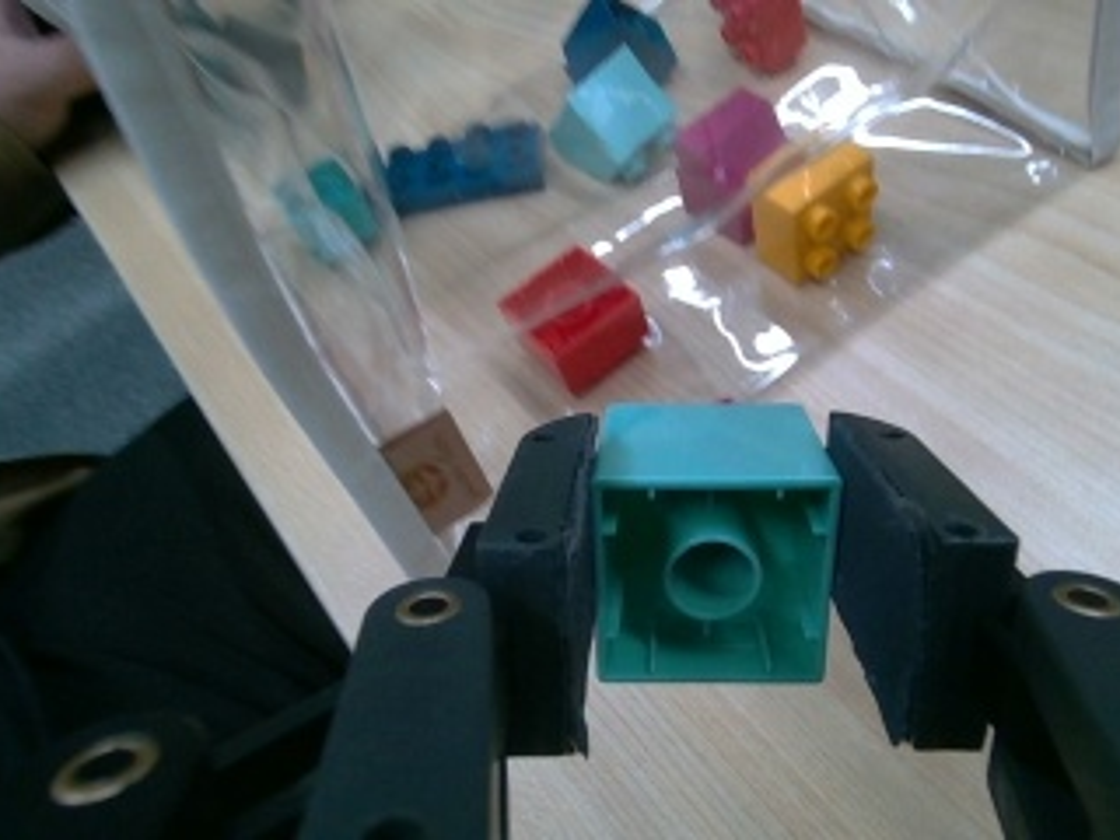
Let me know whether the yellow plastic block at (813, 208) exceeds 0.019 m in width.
Yes.
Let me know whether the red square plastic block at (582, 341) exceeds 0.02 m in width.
Yes.
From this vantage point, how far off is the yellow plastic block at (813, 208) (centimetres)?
Maybe 21.4 cm.
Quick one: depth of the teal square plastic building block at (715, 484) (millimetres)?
About 88 mm from the camera.
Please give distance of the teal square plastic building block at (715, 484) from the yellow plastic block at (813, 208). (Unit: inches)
It comes to 5.8 in.
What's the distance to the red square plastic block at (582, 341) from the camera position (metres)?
Around 0.218 m.
